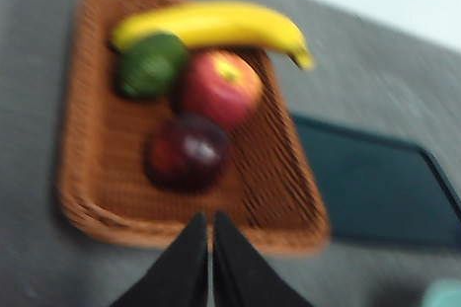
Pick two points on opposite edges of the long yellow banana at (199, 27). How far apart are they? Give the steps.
Actual size ~ 17.7 cm
Edge pixels: (123, 20), (303, 38)
Apparent size = sqrt((303 - 123)**2 + (38 - 20)**2) = 181 px
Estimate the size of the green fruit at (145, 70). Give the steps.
Actual size ~ 7.2 cm
Edge pixels: (123, 93), (178, 38)
Apparent size = sqrt((178 - 123)**2 + (93 - 38)**2) = 78 px
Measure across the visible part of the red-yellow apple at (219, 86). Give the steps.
Actual size ~ 6.8 cm
Edge pixels: (187, 71), (256, 104)
Apparent size = sqrt((256 - 187)**2 + (104 - 71)**2) = 76 px
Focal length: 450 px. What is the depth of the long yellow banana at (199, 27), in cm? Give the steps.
Distance = focal length * actual size / apparent size = 450 * 17.7 / 181 = 44.0 cm
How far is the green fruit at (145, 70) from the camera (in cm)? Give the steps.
Distance = focal length * actual size / apparent size = 450 * 7.2 / 78 = 41.5 cm
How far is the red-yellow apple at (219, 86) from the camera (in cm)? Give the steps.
Distance = focal length * actual size / apparent size = 450 * 6.8 / 76 = 40.3 cm
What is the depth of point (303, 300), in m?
0.079
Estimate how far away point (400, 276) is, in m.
0.424
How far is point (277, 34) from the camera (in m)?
0.438
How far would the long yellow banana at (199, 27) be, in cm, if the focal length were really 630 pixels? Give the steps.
Distance = focal length * actual size / apparent size = 630 * 17.7 / 181 = 61.6 cm
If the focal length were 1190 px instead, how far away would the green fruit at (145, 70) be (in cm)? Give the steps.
Distance = focal length * actual size / apparent size = 1190 * 7.2 / 78 = 109.8 cm
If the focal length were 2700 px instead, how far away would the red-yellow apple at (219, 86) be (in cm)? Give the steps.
Distance = focal length * actual size / apparent size = 2700 * 6.8 / 76 = 241.6 cm
